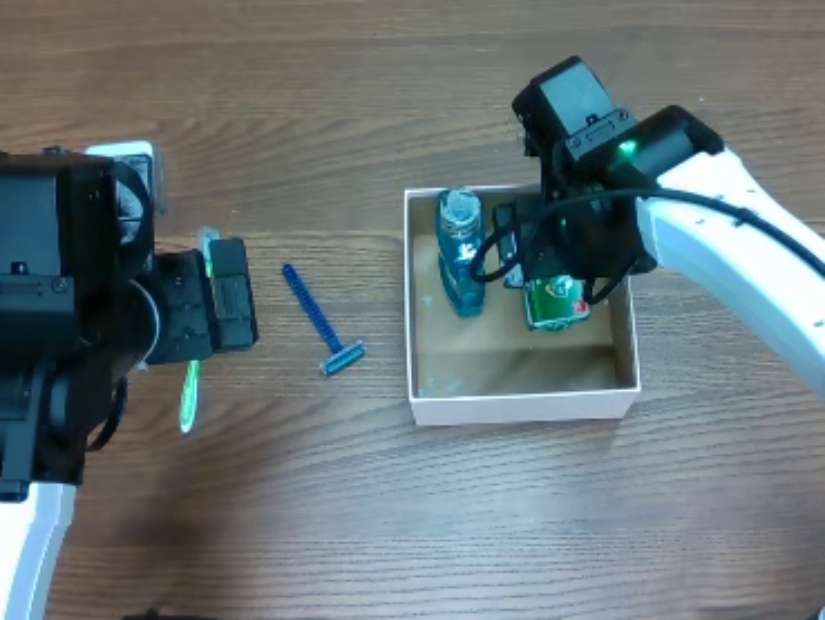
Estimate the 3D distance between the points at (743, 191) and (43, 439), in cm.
37.3
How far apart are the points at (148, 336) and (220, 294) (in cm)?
6.5
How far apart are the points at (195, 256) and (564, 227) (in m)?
0.271
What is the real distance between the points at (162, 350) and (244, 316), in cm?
5.2
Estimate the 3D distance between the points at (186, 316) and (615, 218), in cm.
26.1
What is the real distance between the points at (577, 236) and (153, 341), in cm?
30.7
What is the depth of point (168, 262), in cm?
59.3
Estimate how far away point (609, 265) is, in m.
0.778
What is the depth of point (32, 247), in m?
0.467
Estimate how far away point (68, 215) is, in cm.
47.8
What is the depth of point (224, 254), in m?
0.619
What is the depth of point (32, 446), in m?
0.412
